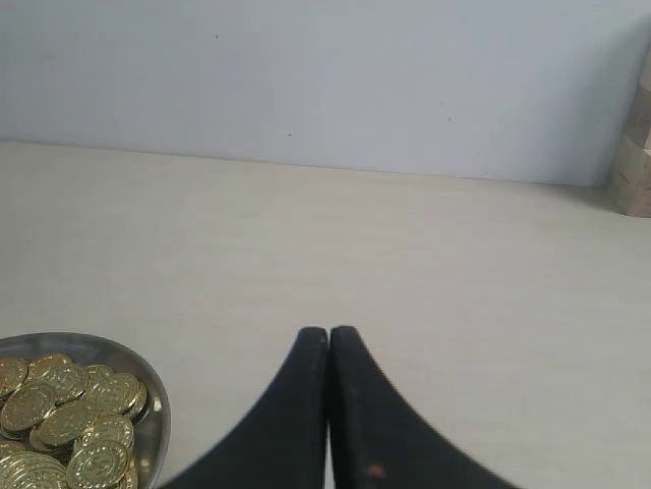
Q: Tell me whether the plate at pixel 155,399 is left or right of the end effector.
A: left
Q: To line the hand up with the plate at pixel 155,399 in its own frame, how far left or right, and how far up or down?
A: left: 111 millimeters / down: 151 millimeters
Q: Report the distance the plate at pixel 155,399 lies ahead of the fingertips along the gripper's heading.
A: 173 millimeters
